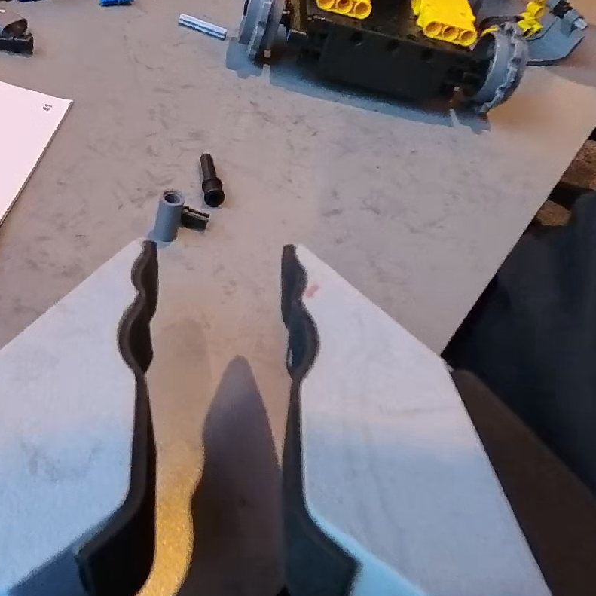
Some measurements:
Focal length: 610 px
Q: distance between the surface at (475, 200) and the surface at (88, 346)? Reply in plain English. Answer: About 20.4 cm, straight-line.
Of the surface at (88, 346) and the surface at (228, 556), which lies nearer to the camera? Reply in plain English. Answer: The closer one is the surface at (88, 346).
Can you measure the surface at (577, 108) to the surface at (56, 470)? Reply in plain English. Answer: Estimated: 34.8 cm.
